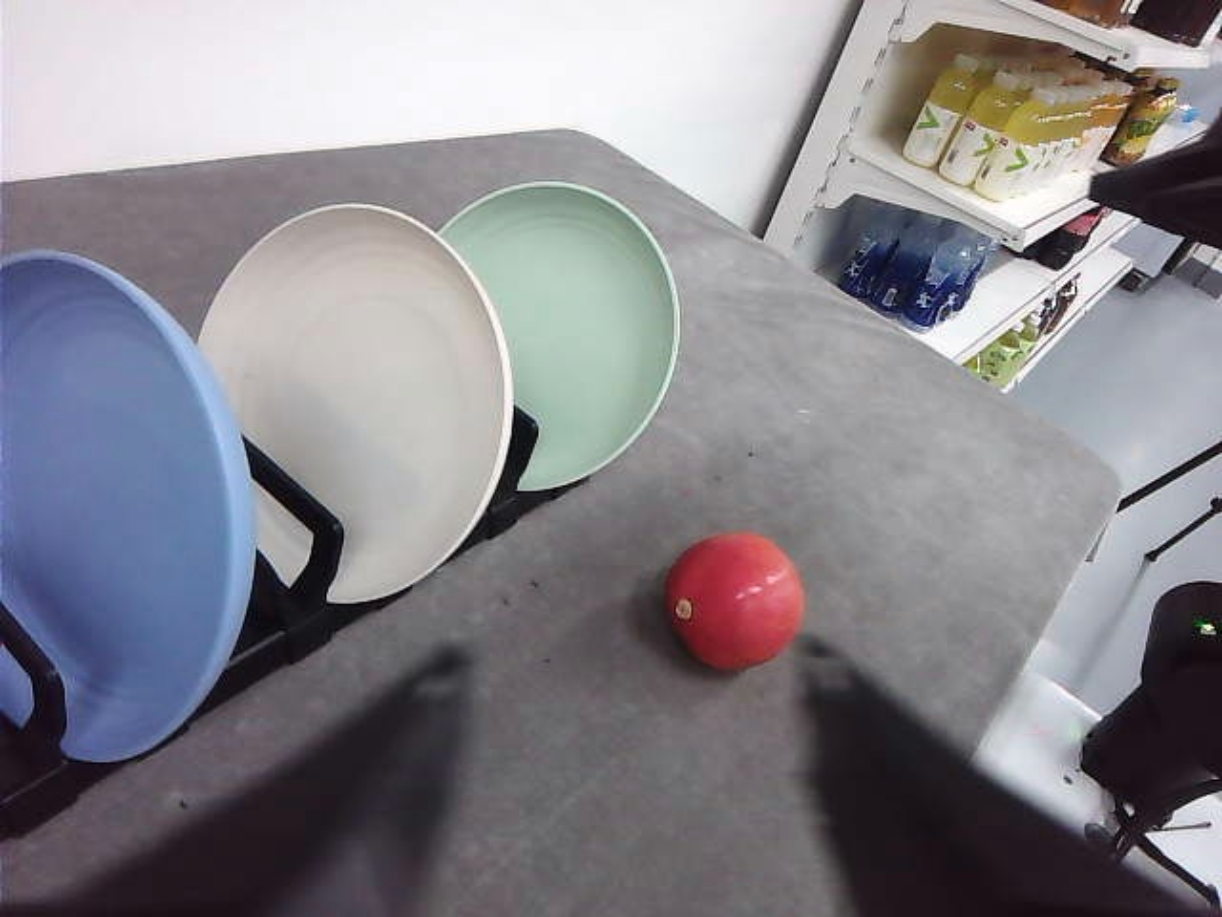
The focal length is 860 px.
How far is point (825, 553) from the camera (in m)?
0.64
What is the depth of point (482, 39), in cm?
97.2
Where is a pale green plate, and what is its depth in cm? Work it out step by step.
Pixel: (575, 276)
Edges: (534, 183), (618, 453)
Size in pixels = sqrt((618 - 534)**2 + (453 - 183)**2) = 283 px
Real size ~ 18.8 cm
Distance = focal length * real size / size in pixels = 860 * 18.8 / 283 = 57.1 cm
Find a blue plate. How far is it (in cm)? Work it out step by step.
Pixel: (125, 476)
Edges: (127, 283), (127, 757)
Size in pixels = 757 - 283 = 474 px
Real size ~ 18.2 cm
Distance = focal length * real size / size in pixels = 860 * 18.2 / 474 = 33.0 cm
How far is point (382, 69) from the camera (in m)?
0.89
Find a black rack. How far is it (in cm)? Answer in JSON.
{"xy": [291, 621], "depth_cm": 43.2}
